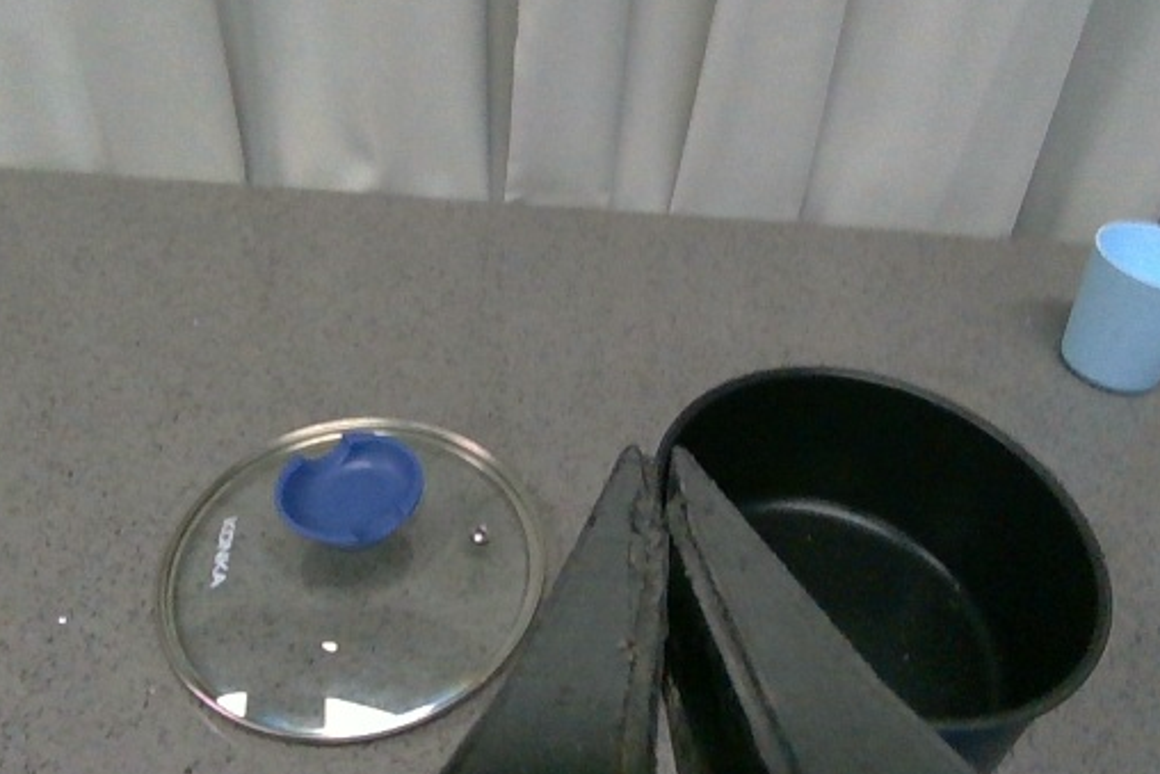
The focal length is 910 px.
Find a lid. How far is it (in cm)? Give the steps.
Location: (343, 629)
Opposite edges: (174, 668), (522, 494)
Apparent size = sqrt((522 - 174)^2 + (668 - 494)^2) = 389 px
Actual size ≈ 16.9 cm
Depth = focal length * actual size / apparent size = 910 * 16.9 / 389 = 39.5 cm
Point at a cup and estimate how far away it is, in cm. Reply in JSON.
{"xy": [1156, 286], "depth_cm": 50.4}
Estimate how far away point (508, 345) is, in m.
0.552
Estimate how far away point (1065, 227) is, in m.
0.715
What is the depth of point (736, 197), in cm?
68.5
